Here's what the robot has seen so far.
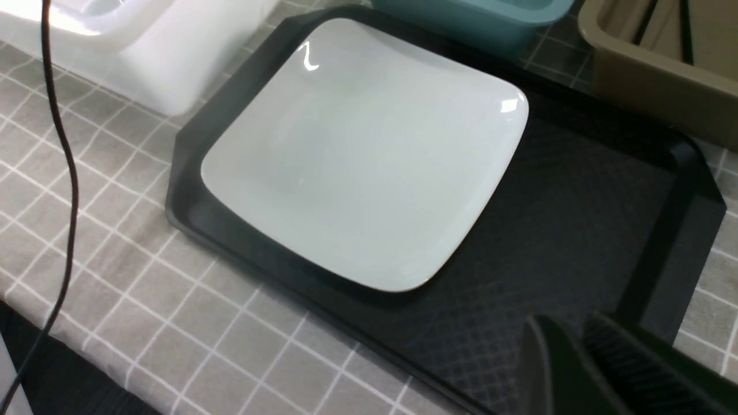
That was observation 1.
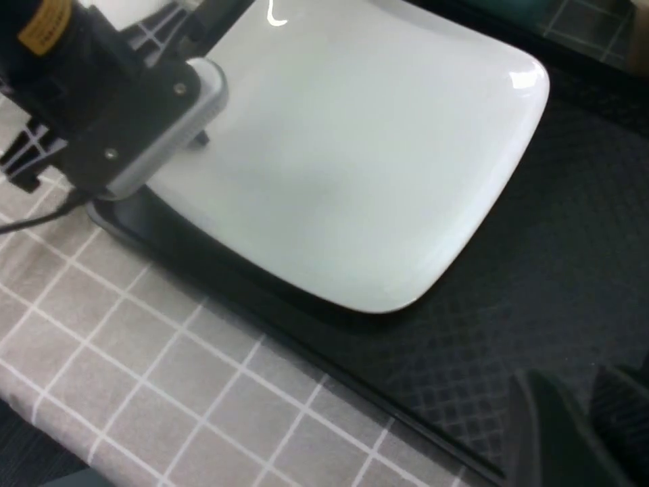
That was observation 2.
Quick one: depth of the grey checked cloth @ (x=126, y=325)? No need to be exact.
Along the camera's viewing axis, the grey checked cloth @ (x=126, y=325) is 405 mm out.

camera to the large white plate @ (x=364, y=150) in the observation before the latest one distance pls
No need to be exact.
Along the camera's viewing axis, the large white plate @ (x=364, y=150) in the observation before the latest one is 485 mm out.

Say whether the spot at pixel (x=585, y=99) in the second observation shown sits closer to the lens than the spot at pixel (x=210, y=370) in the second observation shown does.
nope

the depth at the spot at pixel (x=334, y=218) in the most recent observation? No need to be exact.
The distance from the camera to the spot at pixel (x=334, y=218) in the most recent observation is 421 mm.

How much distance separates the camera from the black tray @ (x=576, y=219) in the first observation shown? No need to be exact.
The black tray @ (x=576, y=219) in the first observation shown appears at a camera distance of 444 mm.

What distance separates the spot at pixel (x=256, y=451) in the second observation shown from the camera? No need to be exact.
The camera's distance to the spot at pixel (x=256, y=451) in the second observation shown comes out to 364 mm.

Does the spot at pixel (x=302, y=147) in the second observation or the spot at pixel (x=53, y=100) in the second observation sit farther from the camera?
Between the spot at pixel (x=302, y=147) in the second observation and the spot at pixel (x=53, y=100) in the second observation, the greater distance from the camera belongs to the spot at pixel (x=302, y=147) in the second observation.

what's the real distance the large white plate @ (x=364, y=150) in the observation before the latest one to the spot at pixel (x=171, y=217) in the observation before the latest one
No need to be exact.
From the large white plate @ (x=364, y=150) in the observation before the latest one to the spot at pixel (x=171, y=217) in the observation before the latest one it is 180 mm.

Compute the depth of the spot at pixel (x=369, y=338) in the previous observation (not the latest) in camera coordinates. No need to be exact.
The photo places the spot at pixel (x=369, y=338) in the previous observation (not the latest) at a depth of 403 mm.

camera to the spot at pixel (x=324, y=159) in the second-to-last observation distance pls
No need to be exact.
The scene depth at the spot at pixel (x=324, y=159) in the second-to-last observation is 484 mm.

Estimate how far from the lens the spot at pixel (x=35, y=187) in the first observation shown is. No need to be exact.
The distance from the camera to the spot at pixel (x=35, y=187) in the first observation shown is 495 mm.

